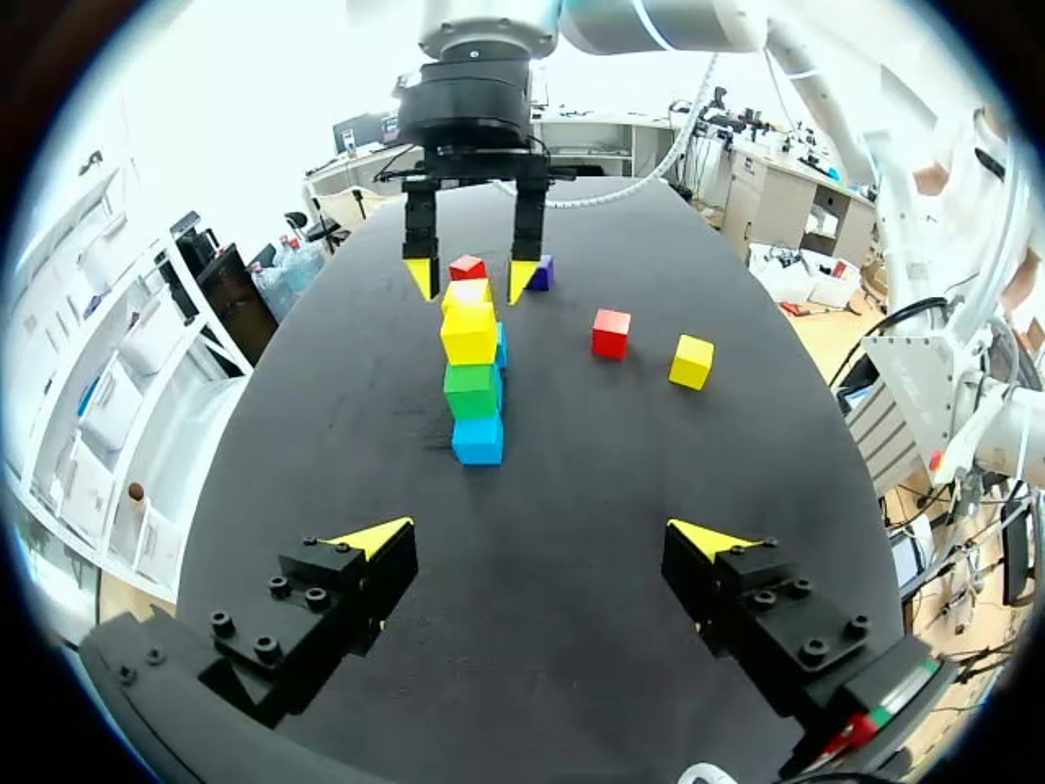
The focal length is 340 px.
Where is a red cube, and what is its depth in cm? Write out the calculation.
Pixel: (611, 325)
Opposite edges: (607, 356), (613, 311)
Apparent size = sqrt((613 - 607)**2 + (356 - 311)**2) = 45 px
Physical size ~ 4.2 cm
Distance = focal length * physical size / apparent size = 340 * 4.2 / 45 = 31.7 cm
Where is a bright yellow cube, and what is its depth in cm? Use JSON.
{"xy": [462, 293], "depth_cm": 23.5}
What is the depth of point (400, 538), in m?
0.097
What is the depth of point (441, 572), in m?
0.201
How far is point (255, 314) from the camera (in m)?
1.354
